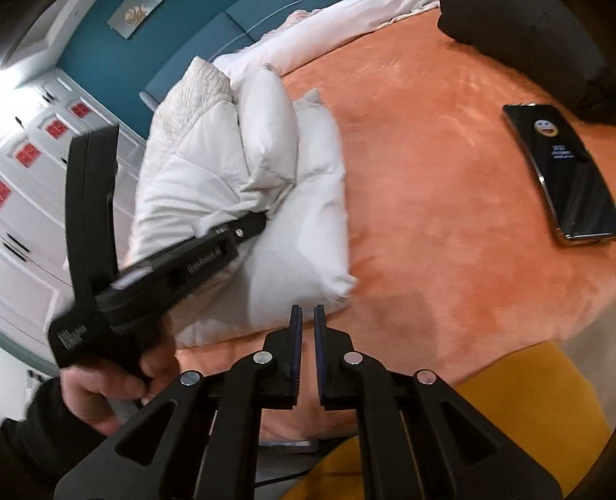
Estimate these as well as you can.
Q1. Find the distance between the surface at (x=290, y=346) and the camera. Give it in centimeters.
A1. 8.9

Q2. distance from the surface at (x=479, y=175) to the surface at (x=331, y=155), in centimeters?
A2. 12.8

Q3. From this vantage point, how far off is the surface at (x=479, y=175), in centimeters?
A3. 14.9

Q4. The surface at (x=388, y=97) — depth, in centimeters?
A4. 28.3

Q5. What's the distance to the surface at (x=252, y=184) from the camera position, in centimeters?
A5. 17.7

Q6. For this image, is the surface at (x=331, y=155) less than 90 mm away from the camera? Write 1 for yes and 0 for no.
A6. 0

